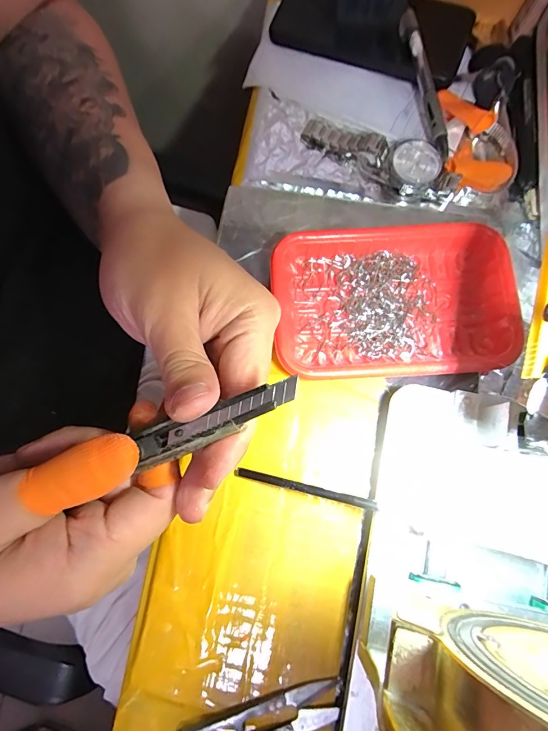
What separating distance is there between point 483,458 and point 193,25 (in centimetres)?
56.1

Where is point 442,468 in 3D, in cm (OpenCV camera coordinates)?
(10.8, 6.6, 23.9)

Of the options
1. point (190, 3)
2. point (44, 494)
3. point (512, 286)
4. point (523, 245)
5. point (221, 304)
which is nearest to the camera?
point (44, 494)

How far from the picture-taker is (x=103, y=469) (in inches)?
5.80

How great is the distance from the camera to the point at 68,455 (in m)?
0.148

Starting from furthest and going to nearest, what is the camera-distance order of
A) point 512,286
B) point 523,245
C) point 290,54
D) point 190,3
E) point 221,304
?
point 190,3 > point 290,54 > point 523,245 > point 512,286 > point 221,304

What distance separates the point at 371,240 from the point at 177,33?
41.9 cm

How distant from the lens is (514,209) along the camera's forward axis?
0.310 m

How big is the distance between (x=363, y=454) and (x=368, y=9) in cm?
44.3

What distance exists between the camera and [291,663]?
0.725ft

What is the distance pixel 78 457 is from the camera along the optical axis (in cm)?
14.7

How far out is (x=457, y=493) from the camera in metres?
0.233

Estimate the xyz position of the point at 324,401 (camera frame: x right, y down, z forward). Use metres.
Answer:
(0.035, 0.025, 0.258)

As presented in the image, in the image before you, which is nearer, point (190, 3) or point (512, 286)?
point (512, 286)

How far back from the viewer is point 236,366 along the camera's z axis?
162mm

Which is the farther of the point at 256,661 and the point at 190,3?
the point at 190,3

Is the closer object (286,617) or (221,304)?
(221,304)

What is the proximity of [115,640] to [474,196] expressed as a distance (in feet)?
1.559

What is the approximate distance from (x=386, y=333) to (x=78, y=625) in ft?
1.238

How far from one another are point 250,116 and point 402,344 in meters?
0.235

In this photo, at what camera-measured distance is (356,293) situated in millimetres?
275

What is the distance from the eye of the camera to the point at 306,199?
1.004 feet

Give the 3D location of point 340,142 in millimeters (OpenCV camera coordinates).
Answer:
(55, -182, 317)
